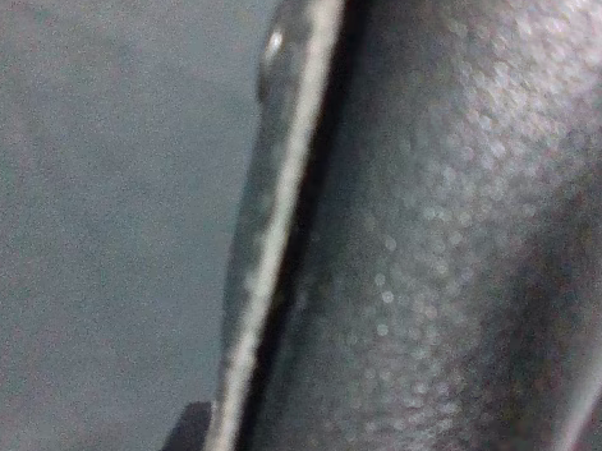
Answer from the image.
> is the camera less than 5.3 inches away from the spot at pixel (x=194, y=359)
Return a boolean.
False
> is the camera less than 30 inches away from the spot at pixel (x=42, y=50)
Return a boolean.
True
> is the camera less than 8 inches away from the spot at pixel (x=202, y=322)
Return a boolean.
False
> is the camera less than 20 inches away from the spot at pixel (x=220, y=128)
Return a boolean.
True
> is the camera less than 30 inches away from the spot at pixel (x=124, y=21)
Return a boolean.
True
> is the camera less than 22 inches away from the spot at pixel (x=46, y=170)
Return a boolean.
True
